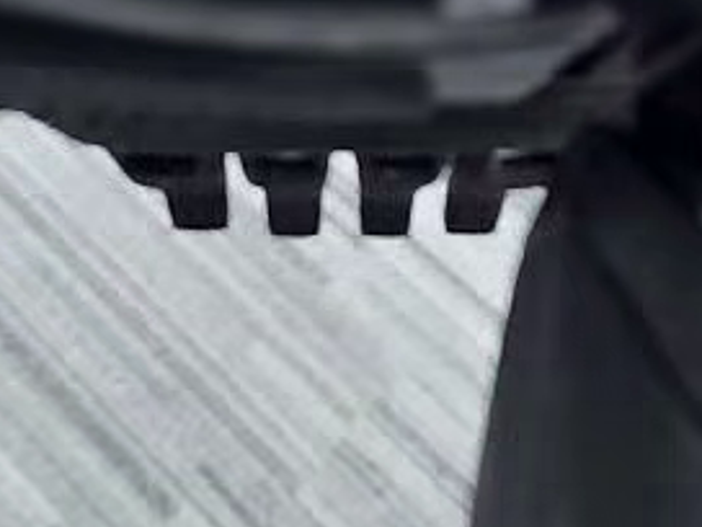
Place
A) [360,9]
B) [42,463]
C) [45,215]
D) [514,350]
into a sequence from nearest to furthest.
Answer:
1. [360,9]
2. [514,350]
3. [42,463]
4. [45,215]

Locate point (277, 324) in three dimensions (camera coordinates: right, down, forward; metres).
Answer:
(-0.058, 0.049, 0.598)

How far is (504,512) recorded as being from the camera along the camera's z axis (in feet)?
0.252

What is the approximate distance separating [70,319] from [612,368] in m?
0.547

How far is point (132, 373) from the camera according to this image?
0.552 metres

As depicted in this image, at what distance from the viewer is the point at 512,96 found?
0.059m

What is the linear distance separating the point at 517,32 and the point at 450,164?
2.24 inches

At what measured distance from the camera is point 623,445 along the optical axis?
0.192ft

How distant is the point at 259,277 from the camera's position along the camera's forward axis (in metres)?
0.611

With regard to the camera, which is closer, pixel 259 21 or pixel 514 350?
pixel 259 21

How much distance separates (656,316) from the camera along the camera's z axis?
0.054 meters

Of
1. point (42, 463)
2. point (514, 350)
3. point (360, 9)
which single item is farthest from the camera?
point (42, 463)

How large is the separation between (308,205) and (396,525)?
0.480 meters

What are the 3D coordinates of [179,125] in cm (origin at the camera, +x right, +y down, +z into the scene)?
(-1.6, -1.2, 6.8)

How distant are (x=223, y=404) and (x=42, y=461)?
0.125 metres

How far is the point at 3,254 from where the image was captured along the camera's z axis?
56.4 centimetres

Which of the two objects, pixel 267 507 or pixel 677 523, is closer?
pixel 677 523

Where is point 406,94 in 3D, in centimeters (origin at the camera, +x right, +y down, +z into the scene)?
(0.4, -1.2, 5.7)

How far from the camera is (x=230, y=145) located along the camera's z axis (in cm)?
7.9

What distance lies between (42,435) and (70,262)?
12.9 cm

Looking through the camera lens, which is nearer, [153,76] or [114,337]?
[153,76]

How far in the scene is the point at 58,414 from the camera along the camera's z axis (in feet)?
1.727

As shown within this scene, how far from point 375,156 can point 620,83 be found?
0.112 feet
